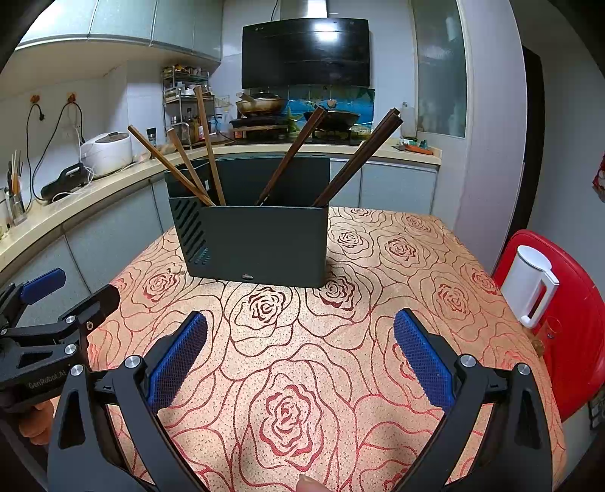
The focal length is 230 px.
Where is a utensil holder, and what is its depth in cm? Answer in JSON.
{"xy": [274, 243], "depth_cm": 28.0}
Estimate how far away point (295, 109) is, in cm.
140.7
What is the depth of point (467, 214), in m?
0.750
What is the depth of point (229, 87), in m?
1.371
